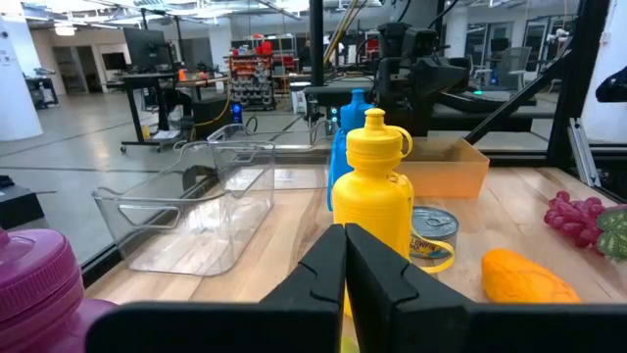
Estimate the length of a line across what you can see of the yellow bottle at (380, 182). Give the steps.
Real size ≈ 6.5 cm
Edge pixels: (337, 179), (412, 185)
Apparent size = sqrt((412 - 337)^2 + (185 - 179)^2) = 75 px
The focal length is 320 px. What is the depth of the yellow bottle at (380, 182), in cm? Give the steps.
Distance = focal length * real size / apparent size = 320 * 6.5 / 75 = 27.7 cm
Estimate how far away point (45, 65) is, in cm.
520.8
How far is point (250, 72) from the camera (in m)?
4.99
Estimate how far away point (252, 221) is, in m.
0.47
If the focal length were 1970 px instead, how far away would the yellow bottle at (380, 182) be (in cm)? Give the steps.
Distance = focal length * real size / apparent size = 1970 * 6.5 / 75 = 170.7 cm
